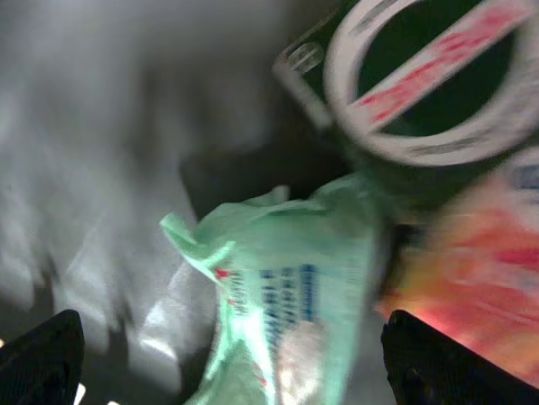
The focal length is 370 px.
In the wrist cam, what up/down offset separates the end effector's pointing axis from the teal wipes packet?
up by 0.9 centimetres

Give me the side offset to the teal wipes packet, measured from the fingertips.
right by 1.8 centimetres

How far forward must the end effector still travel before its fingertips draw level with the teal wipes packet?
2.3 centimetres

